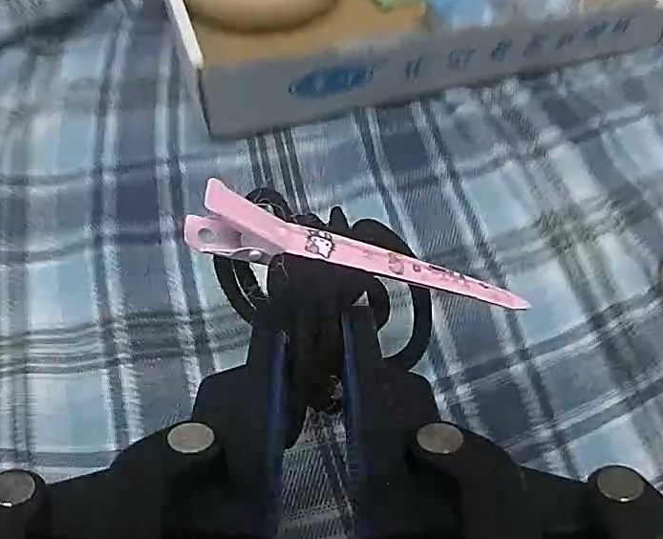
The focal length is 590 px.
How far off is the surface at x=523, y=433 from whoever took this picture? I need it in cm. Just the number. 17.5
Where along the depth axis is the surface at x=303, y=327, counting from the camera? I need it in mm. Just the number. 123
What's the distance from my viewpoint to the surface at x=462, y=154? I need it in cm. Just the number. 22.0
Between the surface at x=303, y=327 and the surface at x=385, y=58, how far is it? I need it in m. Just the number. 0.117
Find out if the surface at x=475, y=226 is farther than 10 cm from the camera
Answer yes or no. Yes
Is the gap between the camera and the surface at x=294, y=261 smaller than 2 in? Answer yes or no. No
